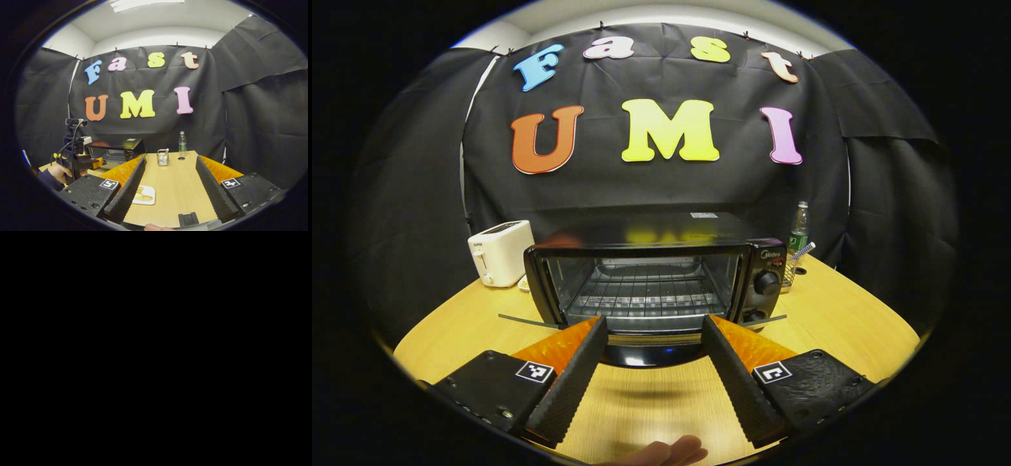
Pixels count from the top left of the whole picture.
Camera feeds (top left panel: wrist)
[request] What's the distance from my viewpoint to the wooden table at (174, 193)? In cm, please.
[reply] 30.9 cm
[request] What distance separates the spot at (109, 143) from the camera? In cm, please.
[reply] 57.7 cm
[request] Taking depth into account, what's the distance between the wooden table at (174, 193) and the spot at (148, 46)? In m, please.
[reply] 1.658 m
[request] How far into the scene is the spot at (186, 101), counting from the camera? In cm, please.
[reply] 98.0 cm
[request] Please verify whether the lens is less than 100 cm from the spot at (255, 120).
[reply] yes
